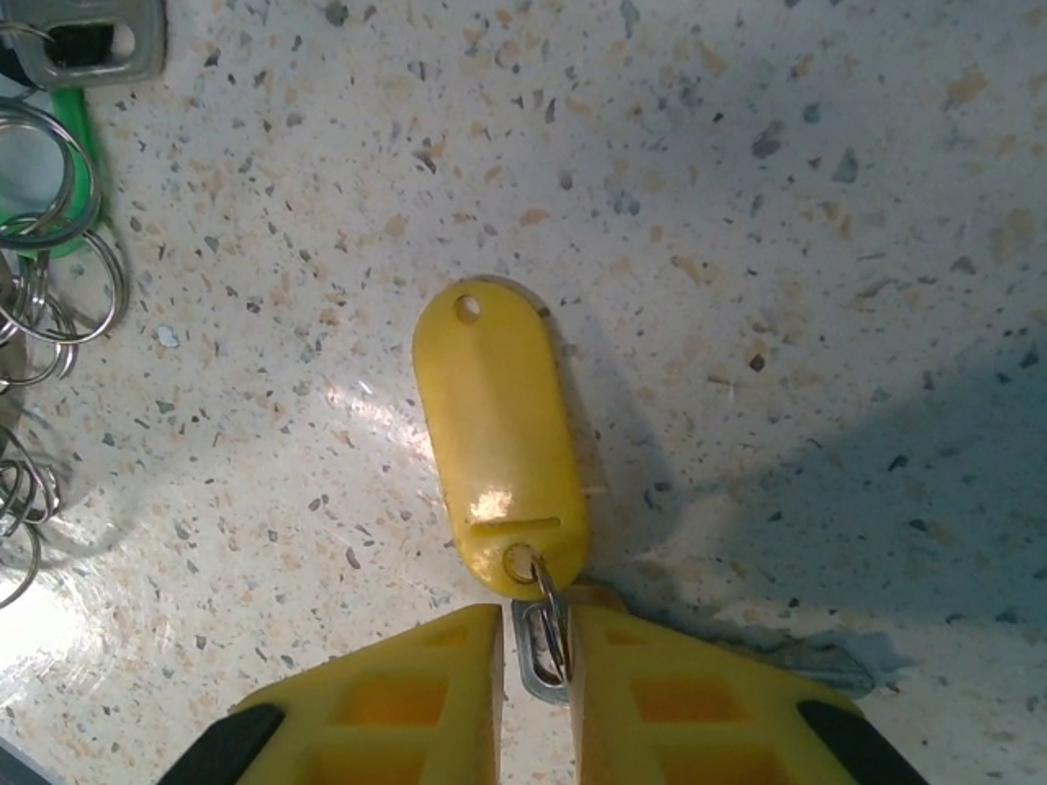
- The yellow-tagged key @ (485, 367): how long?
- 4.9 cm.
- Give your best guess for how wide the yellow-tagged key @ (485, 367) is.
- 2.1 cm.
- Compute the depth of the yellow-tagged key @ (485, 367) in camera coordinates.
- 9.2 cm.
